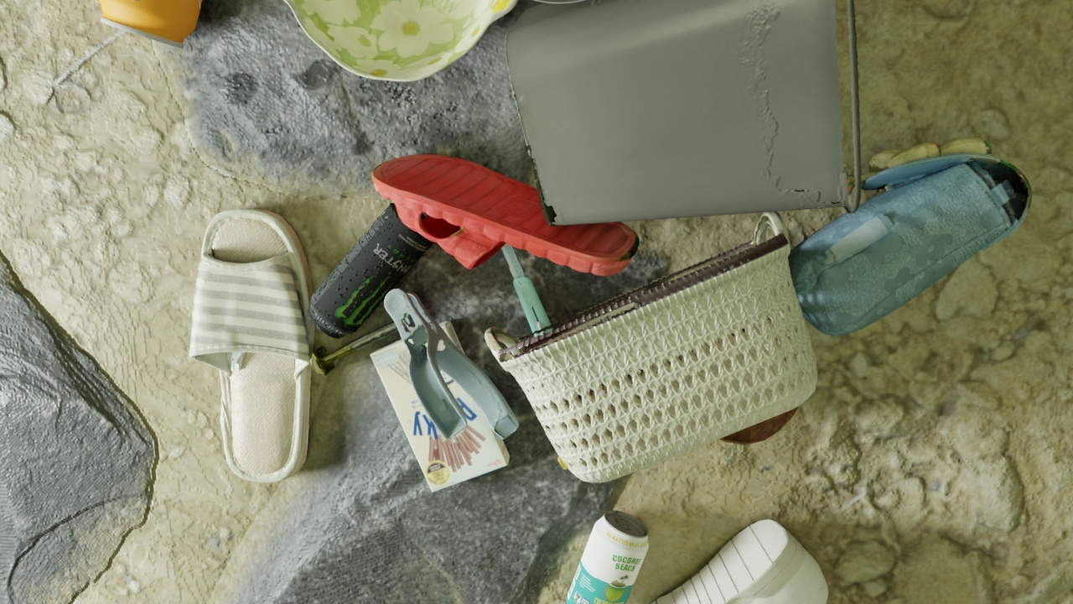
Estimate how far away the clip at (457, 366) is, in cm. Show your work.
Edges: (389, 291), (500, 438)
Actual size across the line of sight ≈ 16.6 cm
Size in the image = sqrt((500 - 389)^2 + (438 - 291)^2) = 184 px
Focal length ≈ 770 px
Distance = focal length * actual size / size in the image = 770 * 16.6 / 184 = 69.5 cm
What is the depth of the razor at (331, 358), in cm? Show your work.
Edges: (314, 370), (393, 322)
Actual size across the line of sight ≈ 8.8 cm
Size in the image = sqrt((393 - 314)^2 + (370 - 322)^2) = 92 px
Distance = focal length * actual size / size in the image = 770 * 8.8 / 92 = 73.7 cm
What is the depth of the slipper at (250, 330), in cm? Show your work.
Edges: (250, 209), (250, 482)
Actual size across the line of sight ≈ 26.2 cm
Size in the image = 482 - 209 = 273 px
Distance = focal length * actual size / size in the image = 770 * 26.2 / 273 = 73.9 cm
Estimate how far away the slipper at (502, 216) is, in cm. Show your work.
Edges: (372, 171), (619, 272)
Actual size across the line of sight ≈ 22.8 cm
Size in the image = sqrt((619 - 372)^2 + (272 - 171)^2) = 267 px
Distance = focal length * actual size / size in the image = 770 * 22.8 / 267 = 65.8 cm
